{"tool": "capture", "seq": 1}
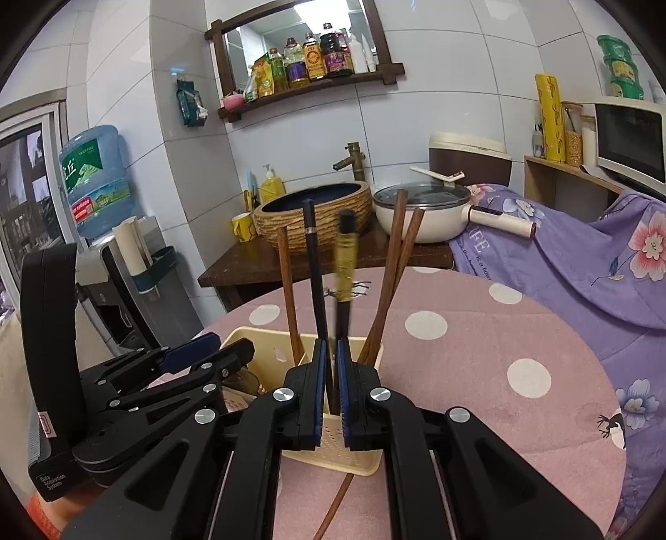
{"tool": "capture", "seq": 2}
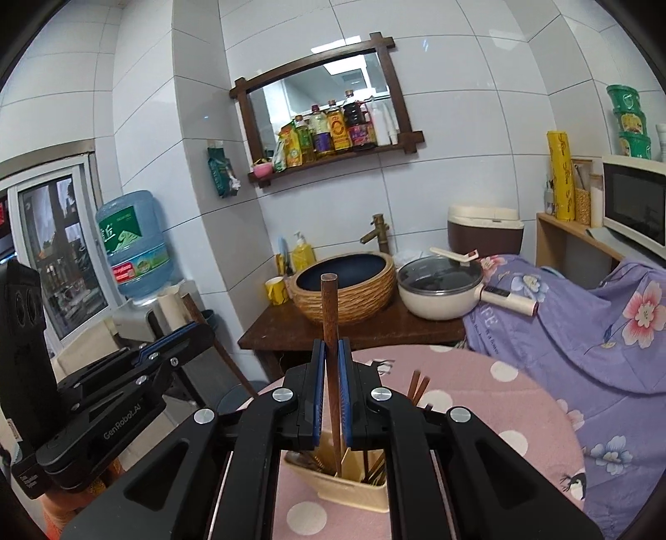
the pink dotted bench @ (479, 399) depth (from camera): 43 centimetres
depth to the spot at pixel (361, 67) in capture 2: 81 centimetres
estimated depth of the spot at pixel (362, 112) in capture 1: 84 centimetres
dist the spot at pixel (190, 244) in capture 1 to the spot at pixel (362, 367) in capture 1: 88 centimetres
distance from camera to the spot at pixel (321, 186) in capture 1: 95 centimetres
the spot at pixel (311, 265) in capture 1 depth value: 18 centimetres
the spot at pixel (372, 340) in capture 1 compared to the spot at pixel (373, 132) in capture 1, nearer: the spot at pixel (372, 340) in capture 1
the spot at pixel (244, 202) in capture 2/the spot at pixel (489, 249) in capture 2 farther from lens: the spot at pixel (244, 202) in capture 2
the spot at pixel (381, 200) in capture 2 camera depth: 103 centimetres
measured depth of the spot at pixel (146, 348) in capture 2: 13 centimetres
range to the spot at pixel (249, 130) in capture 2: 99 centimetres
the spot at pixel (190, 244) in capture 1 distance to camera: 80 centimetres
